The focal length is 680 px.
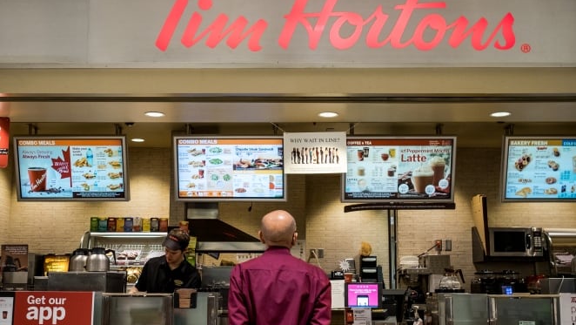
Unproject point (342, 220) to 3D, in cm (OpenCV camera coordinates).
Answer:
(92, 98, 1162)

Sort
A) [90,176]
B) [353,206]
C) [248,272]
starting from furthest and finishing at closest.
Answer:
[353,206]
[90,176]
[248,272]

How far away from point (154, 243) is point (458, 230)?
4902mm

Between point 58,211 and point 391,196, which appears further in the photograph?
point 58,211

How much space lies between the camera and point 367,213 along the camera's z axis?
11.7 m

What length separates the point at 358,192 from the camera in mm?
6779

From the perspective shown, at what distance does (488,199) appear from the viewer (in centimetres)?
1087

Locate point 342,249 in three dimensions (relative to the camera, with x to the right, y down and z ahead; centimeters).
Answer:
(92, 147, 1156)

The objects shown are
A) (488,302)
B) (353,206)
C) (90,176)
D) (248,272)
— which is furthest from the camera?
(353,206)

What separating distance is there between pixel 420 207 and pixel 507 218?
374 cm

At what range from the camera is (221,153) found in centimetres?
680

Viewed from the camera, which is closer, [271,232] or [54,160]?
[271,232]

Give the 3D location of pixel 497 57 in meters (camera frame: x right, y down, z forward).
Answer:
(1.68, -0.84, 5.50)

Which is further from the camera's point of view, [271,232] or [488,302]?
[488,302]

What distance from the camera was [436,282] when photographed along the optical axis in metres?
10.1

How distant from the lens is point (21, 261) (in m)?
7.98

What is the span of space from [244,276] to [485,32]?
312cm

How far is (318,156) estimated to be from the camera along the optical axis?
21.6ft

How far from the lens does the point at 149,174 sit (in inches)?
408

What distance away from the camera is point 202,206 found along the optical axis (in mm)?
8831

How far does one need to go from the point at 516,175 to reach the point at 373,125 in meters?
2.17

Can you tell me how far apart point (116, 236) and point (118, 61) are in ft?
14.2

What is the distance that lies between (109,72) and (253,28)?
1.24 metres
